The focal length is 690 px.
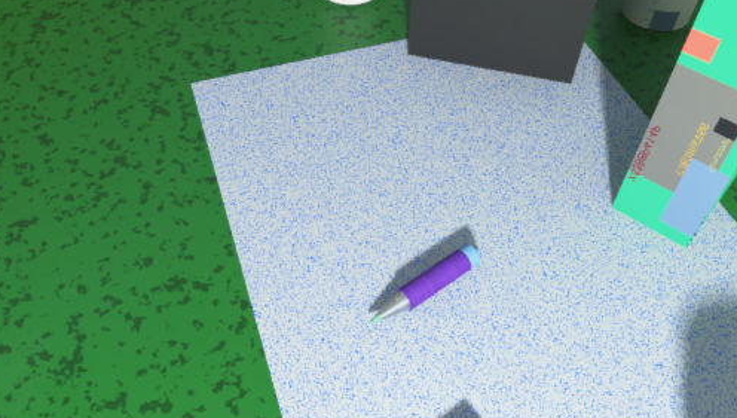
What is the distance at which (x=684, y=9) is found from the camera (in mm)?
643

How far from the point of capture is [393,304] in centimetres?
45.2

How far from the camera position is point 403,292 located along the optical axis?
17.89 inches

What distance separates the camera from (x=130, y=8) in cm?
68.3

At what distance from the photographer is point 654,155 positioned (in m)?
0.469

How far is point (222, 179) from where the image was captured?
0.540m

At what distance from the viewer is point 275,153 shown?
55.8 centimetres

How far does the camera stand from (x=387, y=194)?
53.1 cm

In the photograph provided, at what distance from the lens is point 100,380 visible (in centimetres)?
43.3
